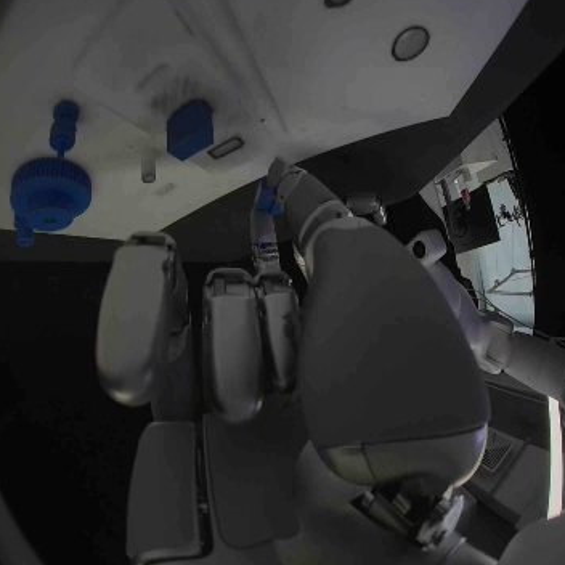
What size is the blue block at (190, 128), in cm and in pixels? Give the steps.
Actual size ≈ 2.3 cm
Edges: (190, 101), (190, 156)
Size in pixels = 156 - 101 = 55 px
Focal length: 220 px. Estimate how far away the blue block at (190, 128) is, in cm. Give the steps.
Distance = focal length * actual size / size in pixels = 220 * 2.3 / 55 = 9.2 cm
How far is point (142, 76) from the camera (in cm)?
6.1
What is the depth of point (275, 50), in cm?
8.0
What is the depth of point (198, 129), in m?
0.087
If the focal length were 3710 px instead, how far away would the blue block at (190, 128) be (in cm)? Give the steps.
Distance = focal length * actual size / size in pixels = 3710 * 2.3 / 55 = 155.1 cm
